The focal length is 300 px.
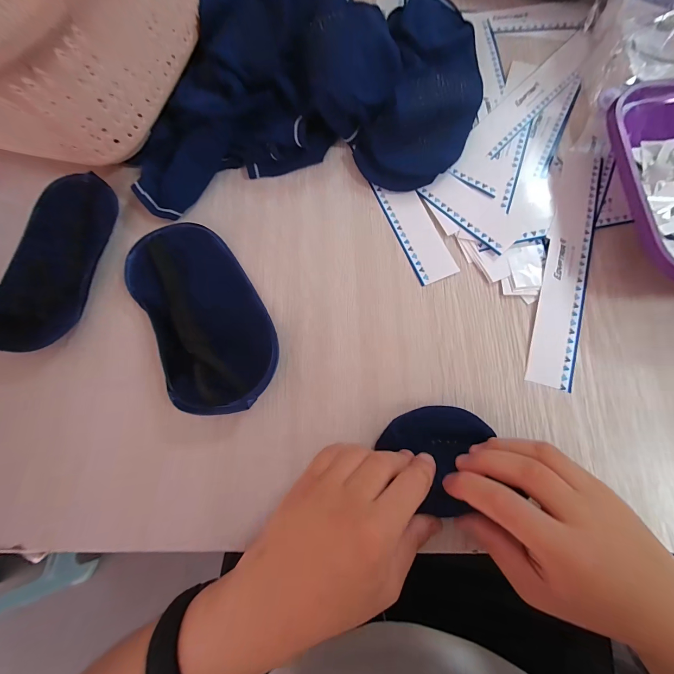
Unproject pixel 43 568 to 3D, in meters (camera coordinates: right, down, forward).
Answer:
(-0.926, 0.733, 0.956)

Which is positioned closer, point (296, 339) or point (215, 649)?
point (215, 649)

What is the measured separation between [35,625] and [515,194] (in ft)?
5.112

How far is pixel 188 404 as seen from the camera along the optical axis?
0.221 meters

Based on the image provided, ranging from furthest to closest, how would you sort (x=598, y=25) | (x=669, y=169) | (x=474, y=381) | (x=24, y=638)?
1. (x=24, y=638)
2. (x=598, y=25)
3. (x=669, y=169)
4. (x=474, y=381)

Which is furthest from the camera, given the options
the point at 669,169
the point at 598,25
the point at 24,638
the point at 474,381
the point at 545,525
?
the point at 24,638

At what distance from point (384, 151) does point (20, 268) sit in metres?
0.358

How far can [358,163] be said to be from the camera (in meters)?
0.289

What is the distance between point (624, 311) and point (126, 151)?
17.88 inches

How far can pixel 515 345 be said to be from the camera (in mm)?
241

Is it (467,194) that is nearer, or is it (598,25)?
(467,194)

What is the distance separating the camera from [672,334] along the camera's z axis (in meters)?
0.238

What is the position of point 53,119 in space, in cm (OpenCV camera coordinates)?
(-21.9, -16.8, 23.4)

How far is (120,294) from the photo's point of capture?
28.3cm

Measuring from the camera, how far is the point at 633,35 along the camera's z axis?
0.270 m

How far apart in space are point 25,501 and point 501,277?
0.440 metres

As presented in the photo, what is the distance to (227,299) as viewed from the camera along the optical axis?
0.819 feet

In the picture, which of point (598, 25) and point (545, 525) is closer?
point (545, 525)

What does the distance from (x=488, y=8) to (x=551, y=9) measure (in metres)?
0.066

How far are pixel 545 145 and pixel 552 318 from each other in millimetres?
171

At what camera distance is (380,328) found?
251 mm

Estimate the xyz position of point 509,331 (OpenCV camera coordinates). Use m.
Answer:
(0.140, -0.004, 0.245)

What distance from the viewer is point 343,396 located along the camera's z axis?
0.790 feet
